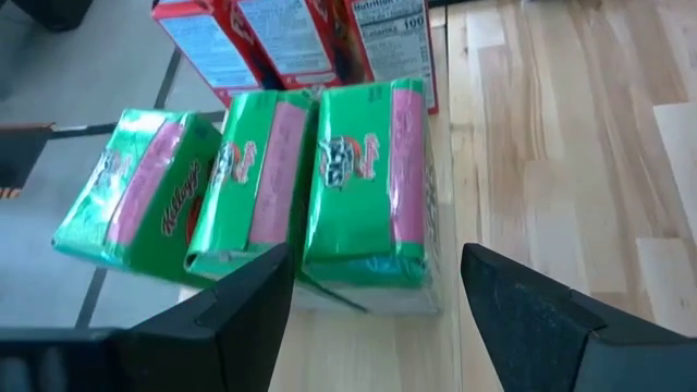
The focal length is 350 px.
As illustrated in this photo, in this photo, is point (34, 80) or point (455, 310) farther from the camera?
point (34, 80)

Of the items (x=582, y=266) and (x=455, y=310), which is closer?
(x=455, y=310)

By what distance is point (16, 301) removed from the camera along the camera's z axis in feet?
5.416

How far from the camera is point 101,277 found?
1.570 m

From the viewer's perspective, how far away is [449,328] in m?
0.201

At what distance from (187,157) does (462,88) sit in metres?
0.377

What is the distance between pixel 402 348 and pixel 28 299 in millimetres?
2133

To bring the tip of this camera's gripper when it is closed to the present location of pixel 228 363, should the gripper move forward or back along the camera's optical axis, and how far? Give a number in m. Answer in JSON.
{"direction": "back", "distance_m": 0.047}

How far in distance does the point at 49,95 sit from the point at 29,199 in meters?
0.832

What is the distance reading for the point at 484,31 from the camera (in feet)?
1.535

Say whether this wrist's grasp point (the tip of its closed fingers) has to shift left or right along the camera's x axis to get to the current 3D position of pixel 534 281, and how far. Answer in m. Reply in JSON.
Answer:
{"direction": "right", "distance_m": 0.031}

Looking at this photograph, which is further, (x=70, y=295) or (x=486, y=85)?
(x=70, y=295)

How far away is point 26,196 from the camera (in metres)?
1.954

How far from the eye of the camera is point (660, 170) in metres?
0.340

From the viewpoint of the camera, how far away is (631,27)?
16.15 inches

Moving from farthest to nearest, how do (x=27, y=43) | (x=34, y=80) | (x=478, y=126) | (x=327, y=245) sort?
(x=27, y=43)
(x=34, y=80)
(x=478, y=126)
(x=327, y=245)

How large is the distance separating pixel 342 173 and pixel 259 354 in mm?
59

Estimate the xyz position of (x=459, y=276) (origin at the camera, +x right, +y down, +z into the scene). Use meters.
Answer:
(0.066, 0.047, 0.215)

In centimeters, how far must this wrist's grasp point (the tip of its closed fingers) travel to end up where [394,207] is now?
1.7

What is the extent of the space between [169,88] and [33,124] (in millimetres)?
1033

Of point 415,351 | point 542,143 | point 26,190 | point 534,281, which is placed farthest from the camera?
point 26,190

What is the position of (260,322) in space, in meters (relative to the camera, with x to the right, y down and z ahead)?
(-0.020, 0.027, 0.077)

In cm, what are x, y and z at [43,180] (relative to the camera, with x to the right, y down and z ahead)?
(-174.3, -10.6, 197.5)

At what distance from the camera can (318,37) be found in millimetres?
202

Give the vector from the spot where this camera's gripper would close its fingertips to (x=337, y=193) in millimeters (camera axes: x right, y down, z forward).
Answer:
(-14, -21, 3)

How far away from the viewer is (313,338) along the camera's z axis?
21.8cm

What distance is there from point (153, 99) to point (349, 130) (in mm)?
2279
